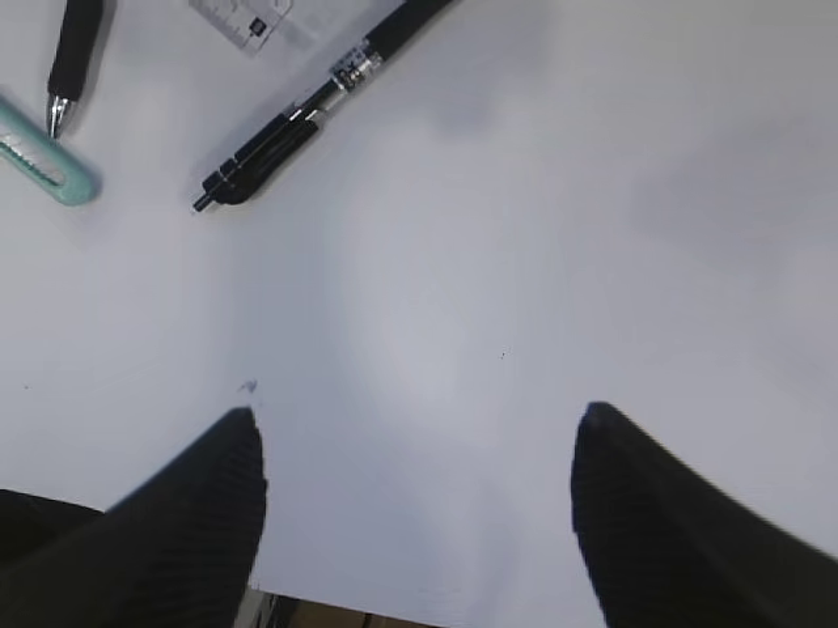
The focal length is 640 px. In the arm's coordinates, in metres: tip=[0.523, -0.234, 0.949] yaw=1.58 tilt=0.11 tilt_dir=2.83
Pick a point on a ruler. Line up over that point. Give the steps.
Ruler: at (245, 22)
Where the gripper would land: (395, 230)
Gap right in the picture ≈ -0.053 m
Gap up in the picture ≈ 0.079 m
Picture right, in the arm's axes = (cos(yaw), sin(yaw)) = (cos(1.58), sin(1.58)) = (-0.009, 1.000)
Picture up, in the arm's axes = (-sin(yaw), cos(yaw)) = (-1.000, -0.009)
Move = gap right × picture right + gap up × picture up = -0.053 × (-0.009, 1.000) + 0.079 × (-1.000, -0.009) = (-0.079, -0.054) m
New position = tip + move = (0.523, -0.234) + (-0.079, -0.054) = (0.444, -0.288) m
Length of the move = √((-0.079)² + (-0.054)²) = 0.096 m
Already lined up (within 0.02 m)? 0.096 ≥ 0.02, so no
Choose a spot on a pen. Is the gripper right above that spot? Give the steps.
Pen: at (62, 88)
Where the gripper would land: (395, 230)
Gap right in the picture ≈ -0.123 m
Gap up in the picture ≈ 0.056 m
Picture right, in the arm's axes = (cos(yaw), sin(yaw)) = (cos(1.58), sin(1.58)) = (-0.009, 1.000)
Picture up, in the arm's axes = (-sin(yaw), cos(yaw)) = (-1.000, -0.009)
Move = gap right × picture right + gap up × picture up = -0.123 × (-0.009, 1.000) + 0.056 × (-1.000, -0.009) = (-0.055, -0.124) m
New position = tip + move = (0.523, -0.234) + (-0.055, -0.124) = (0.468, -0.358) m
Length of the move = √((-0.055)² + (-0.124)²) = 0.136 m
Lined up (within 0.02 m)? 0.136 ≥ 0.02, so no
